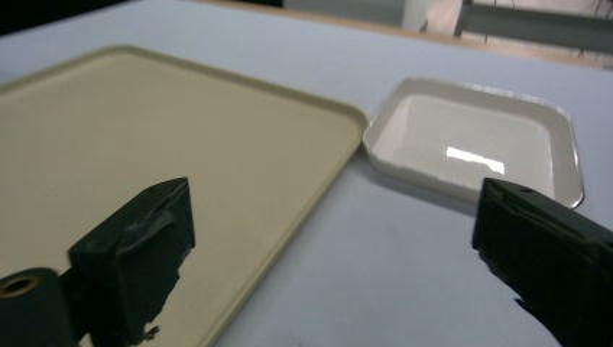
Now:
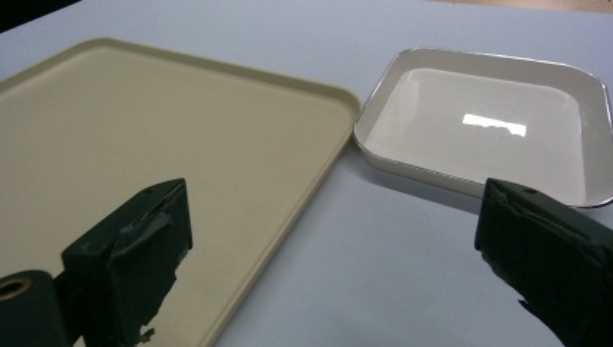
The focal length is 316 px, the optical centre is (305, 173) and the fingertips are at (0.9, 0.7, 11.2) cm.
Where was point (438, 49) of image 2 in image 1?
[434, 80]
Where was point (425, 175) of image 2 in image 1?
[425, 180]
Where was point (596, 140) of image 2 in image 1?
[563, 164]
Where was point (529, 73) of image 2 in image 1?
[510, 105]
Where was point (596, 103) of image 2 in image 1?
[564, 135]
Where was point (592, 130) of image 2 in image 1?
[560, 156]
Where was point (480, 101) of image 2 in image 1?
[469, 126]
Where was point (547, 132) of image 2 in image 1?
[524, 154]
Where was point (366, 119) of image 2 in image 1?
[372, 132]
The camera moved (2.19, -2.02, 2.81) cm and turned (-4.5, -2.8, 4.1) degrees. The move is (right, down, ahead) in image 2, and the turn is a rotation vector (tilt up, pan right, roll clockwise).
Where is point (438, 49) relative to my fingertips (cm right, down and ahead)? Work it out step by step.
Match in image 1: (434, 80)
Lens distortion: small
Without the rotation = (434, 80) rotated by (4.5, 2.8, -4.1) degrees = (448, 40)
Parallax in x = 448 - 438 = 10 px
Pixels from centre = 448 - 305 = 143 px
Depth = (focal length × move right - pixels from centre × move ahead) / parallax = (316 × 2.19 - 143 × 2.81) / 10 = (692.04 - 401.83) / 10 = 290.21 / 10 = 29.0 cm
Right of the camera = (x - centre x) × depth / focal length = (438 - 305) × 29.0 / 316 = 12.2 cm
Down from the camera = (y - centre y) × depth / focal length = (49 - 173) × 29.0 / 316 = -11.4 cm
From the fingertips = (right, down, depth) - fingertips = (12.2, -11.4, 29.0) - (0.9, 0.7, 11.2) = (11.3, -12.1, 17.8) cm
Between the fingers? no
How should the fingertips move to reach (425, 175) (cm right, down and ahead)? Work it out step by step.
Match in image 1: (425, 180)
Lens distortion: small
Without the rotation = (425, 180) rotated by (4.5, 2.8, -4.1) degrees = (443, 146)
Parallax in y = 146 - 175 = -29 px
Pixels from centre = 146 - 173 = -27 px
Depth = (focal length × move down - pixels from centre × move ahead) / parallax = (316 × (-2.02) - (-27) × 2.81) / (-29) = (-638.32 - (-75.87)) / (-29) = -562.45 / (-29) = 19.4 cm
Right of the camera = (x - centre x) × depth / focal length = (425 - 305) × 19.4 / 316 = 7.4 cm
Down from the camera = (y - centre y) × depth / focal length = (175 - 173) × 19.4 / 316 = 0.1 cm
From the fingertips = (right, down, depth) - fingertips = (7.4, 0.1, 19.4) - (0.9, 0.7, 11.2) = (6.5, -0.6, 8.2) cm
Between the fingers? no
